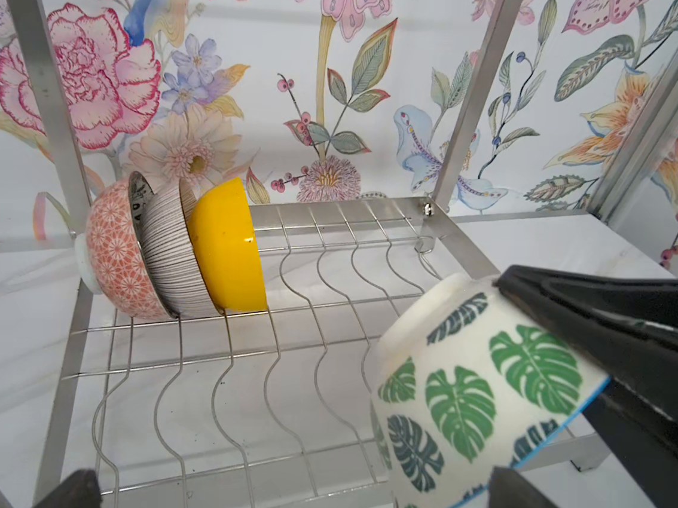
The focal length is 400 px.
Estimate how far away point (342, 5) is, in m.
0.429
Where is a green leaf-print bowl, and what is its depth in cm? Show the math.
Location: (485, 383)
Endpoints: (385, 465), (534, 322)
Apparent size = sqrt((534 - 385)^2 + (465 - 322)^2) = 207 px
Actual size: about 6.8 cm
Distance from the camera = focal length * actual size / apparent size = 400 * 6.8 / 207 = 13.1 cm
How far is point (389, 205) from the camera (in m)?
0.464
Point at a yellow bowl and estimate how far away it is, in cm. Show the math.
Location: (222, 236)
Endpoints: (195, 255), (256, 242)
Apparent size = sqrt((256 - 195)^2 + (255 - 242)^2) = 62 px
Actual size: about 4.6 cm
Distance from the camera = focal length * actual size / apparent size = 400 * 4.6 / 62 = 29.7 cm
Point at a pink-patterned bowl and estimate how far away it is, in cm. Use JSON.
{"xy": [118, 208], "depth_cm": 28.1}
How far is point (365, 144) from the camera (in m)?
0.531
